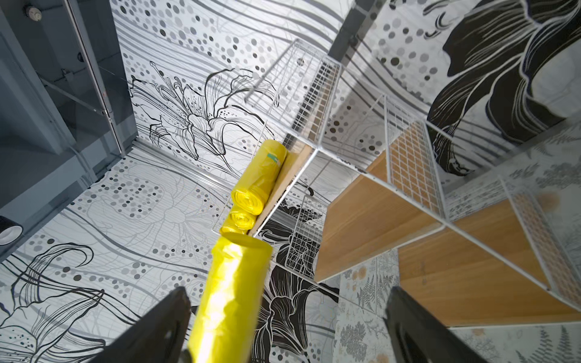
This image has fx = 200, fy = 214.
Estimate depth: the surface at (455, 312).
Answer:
Around 0.375 meters
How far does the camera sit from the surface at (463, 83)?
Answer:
Around 0.391 meters
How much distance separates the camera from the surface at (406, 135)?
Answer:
Around 0.338 meters
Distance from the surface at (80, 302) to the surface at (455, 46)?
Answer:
Around 1.004 meters
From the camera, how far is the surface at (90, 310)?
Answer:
Around 0.533 meters
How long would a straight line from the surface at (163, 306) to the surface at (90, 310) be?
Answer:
Around 0.706 meters
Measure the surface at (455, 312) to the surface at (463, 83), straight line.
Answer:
Around 0.405 meters
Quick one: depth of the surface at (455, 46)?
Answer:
Around 0.361 meters
